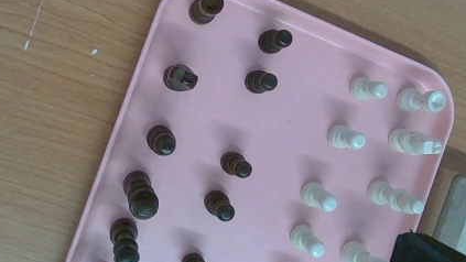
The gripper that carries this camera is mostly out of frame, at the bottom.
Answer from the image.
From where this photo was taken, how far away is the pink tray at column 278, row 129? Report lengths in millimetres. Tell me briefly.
Roughly 289 mm from the viewpoint.
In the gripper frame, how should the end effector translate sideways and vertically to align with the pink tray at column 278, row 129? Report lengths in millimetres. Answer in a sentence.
It's 57 mm right and 65 mm down.
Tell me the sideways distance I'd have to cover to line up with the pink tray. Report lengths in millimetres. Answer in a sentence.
I'd say 57 mm right.
